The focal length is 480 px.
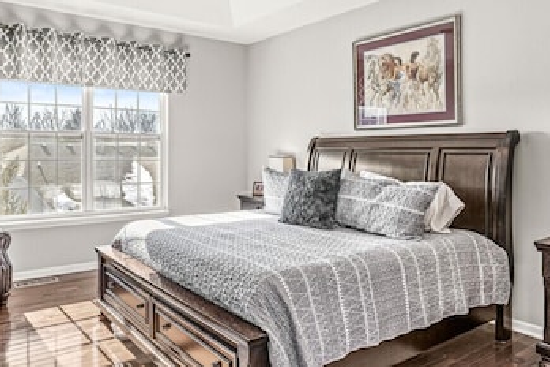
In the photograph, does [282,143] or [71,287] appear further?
[282,143]

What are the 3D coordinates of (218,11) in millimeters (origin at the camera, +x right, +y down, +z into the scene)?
(-629, -1911, 5155)

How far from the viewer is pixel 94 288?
4435mm

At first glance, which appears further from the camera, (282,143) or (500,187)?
(282,143)

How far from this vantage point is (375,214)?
3348 millimetres

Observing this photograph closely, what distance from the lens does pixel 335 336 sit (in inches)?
93.0

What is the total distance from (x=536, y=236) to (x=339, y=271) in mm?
1810

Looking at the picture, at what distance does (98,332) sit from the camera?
3.44 meters

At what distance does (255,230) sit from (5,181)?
2.81 m

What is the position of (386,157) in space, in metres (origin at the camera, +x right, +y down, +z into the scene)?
(0.97, -0.24, 4.25)

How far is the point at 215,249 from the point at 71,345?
1339 millimetres

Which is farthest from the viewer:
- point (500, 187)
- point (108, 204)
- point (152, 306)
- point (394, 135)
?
point (108, 204)

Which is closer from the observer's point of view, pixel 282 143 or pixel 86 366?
pixel 86 366

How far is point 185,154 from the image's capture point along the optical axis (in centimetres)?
574

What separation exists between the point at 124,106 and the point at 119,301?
2.66m

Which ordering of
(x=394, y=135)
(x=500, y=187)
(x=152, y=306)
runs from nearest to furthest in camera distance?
(x=152, y=306) < (x=500, y=187) < (x=394, y=135)

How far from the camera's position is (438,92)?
13.1ft

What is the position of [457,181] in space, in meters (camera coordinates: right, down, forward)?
(1.38, -0.03, 3.72)

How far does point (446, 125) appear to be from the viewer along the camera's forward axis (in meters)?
3.97

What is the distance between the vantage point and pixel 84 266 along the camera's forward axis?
16.7ft

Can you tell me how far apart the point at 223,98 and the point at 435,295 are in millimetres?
3897

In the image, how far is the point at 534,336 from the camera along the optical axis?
3.50m

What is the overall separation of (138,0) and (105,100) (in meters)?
1.19
